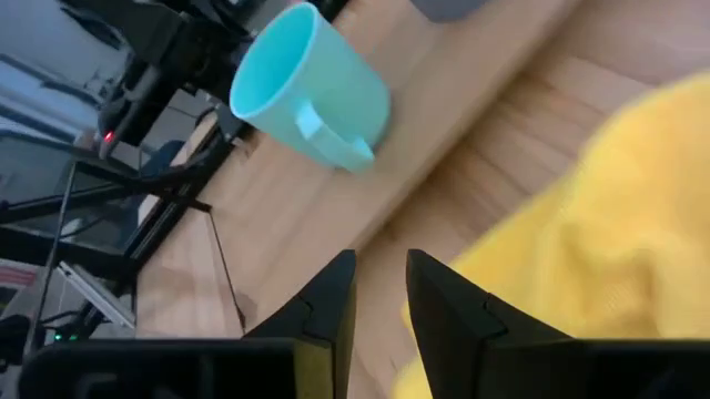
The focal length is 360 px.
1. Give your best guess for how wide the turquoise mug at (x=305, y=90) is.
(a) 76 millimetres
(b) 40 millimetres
a
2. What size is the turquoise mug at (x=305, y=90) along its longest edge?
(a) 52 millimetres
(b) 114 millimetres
b
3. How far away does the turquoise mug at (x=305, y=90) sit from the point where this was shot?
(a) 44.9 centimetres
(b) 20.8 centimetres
b
